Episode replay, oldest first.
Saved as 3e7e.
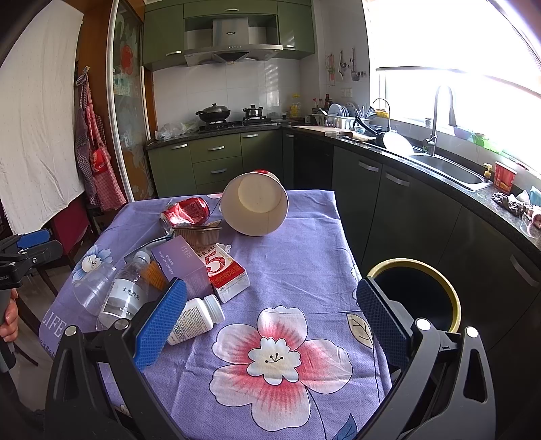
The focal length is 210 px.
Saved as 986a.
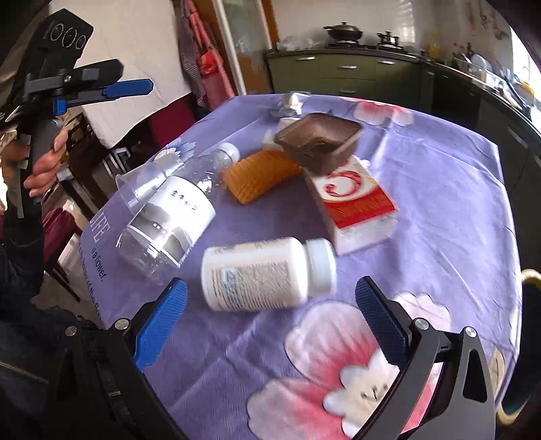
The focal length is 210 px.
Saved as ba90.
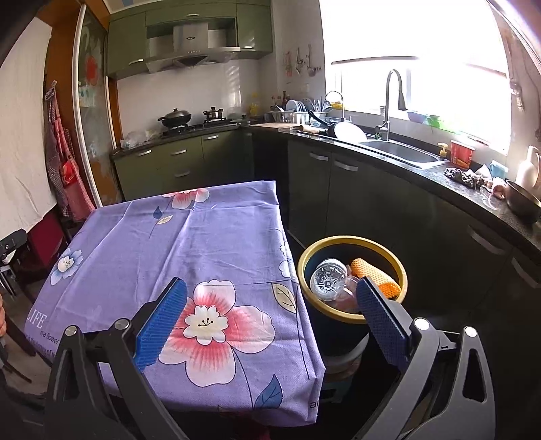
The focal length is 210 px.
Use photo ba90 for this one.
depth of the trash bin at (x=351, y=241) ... 466 mm.
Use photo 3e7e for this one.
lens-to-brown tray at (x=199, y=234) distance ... 326 mm.
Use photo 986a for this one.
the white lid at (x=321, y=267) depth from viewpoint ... 119 mm.
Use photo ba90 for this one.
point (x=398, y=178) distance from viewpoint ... 581 mm.
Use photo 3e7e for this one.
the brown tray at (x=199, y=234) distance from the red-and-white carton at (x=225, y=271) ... 77 mm.
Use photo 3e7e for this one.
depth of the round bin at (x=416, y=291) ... 381 mm.
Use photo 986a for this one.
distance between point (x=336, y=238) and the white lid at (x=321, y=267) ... 34 mm.
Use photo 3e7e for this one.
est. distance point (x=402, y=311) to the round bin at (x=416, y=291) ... 442 mm.
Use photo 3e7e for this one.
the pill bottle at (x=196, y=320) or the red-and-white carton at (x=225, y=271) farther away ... The red-and-white carton.
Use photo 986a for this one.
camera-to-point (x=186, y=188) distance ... 178 mm.
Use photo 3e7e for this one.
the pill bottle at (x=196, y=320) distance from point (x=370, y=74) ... 1839 mm.
